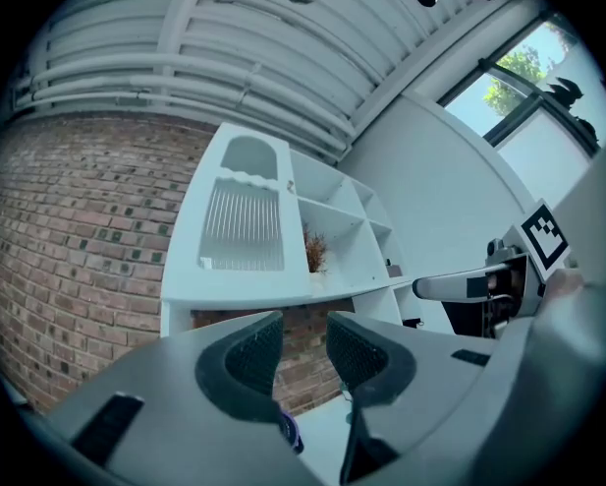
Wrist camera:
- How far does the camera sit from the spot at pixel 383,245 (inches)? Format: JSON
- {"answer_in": 33.8}
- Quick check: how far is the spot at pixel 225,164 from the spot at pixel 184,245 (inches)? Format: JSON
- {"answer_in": 10.7}
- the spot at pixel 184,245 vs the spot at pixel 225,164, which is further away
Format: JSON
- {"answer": "spot at pixel 225,164"}
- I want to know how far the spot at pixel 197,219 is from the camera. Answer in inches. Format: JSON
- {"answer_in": 10.7}
